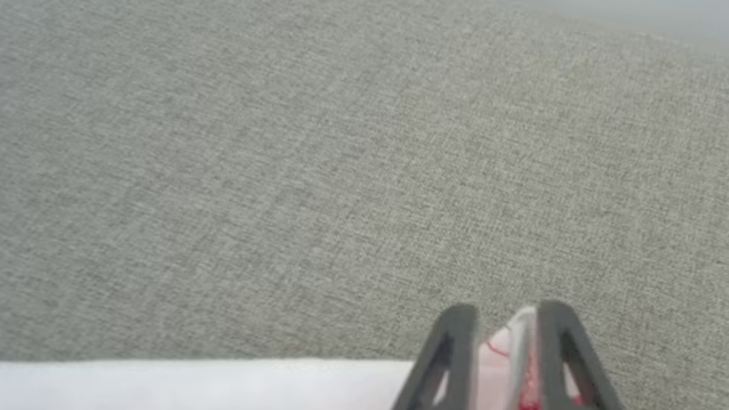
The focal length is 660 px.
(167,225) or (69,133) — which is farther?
(69,133)

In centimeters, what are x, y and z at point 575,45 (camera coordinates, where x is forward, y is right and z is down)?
(21.7, 7.0, -5.4)

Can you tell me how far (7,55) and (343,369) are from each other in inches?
6.50

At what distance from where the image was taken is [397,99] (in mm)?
211

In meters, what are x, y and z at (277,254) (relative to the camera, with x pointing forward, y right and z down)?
(0.181, -0.022, 0.013)

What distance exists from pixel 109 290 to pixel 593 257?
0.124m

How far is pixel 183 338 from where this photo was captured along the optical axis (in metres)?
0.170

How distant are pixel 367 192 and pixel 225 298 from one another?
1.85 inches

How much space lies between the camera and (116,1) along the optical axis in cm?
26.0

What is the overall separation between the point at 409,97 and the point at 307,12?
57mm

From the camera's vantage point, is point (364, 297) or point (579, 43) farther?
point (579, 43)

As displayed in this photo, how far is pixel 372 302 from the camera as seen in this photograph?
16.7cm

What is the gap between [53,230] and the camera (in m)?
0.197

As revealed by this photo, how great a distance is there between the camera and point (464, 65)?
0.713ft

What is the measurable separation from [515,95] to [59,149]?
0.440 ft

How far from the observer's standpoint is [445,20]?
233 millimetres

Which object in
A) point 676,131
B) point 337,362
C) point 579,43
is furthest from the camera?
point 579,43

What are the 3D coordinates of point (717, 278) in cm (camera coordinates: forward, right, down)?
(15.3, 9.0, 1.8)

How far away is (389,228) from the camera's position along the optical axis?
18.0 centimetres

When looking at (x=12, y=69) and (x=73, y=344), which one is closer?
(x=73, y=344)

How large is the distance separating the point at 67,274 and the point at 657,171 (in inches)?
6.35

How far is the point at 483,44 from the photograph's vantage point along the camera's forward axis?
22.3 centimetres

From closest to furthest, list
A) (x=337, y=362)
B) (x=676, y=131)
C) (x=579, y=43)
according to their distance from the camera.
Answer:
(x=337, y=362) → (x=676, y=131) → (x=579, y=43)
